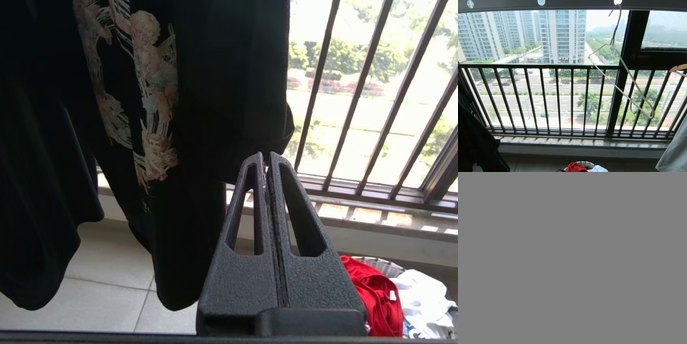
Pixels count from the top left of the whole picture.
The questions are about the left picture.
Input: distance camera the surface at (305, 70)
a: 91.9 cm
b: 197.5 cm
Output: a
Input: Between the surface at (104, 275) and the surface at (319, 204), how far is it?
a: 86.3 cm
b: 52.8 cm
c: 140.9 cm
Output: a
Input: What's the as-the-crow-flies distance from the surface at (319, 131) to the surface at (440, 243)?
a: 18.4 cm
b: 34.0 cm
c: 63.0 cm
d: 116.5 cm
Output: c
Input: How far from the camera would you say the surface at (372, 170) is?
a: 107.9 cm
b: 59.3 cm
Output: a
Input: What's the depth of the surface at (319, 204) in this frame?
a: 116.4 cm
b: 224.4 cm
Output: a
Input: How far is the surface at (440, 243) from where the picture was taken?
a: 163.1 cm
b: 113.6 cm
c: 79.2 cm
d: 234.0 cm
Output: b
